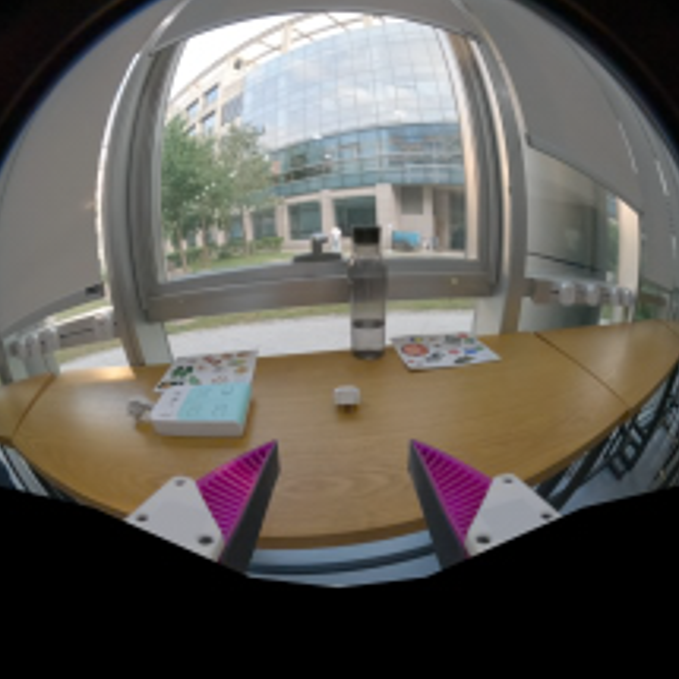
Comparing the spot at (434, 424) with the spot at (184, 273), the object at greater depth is the spot at (184, 273).
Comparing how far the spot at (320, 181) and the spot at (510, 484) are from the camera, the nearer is the spot at (510, 484).
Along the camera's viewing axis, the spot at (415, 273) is 24.4 inches out.
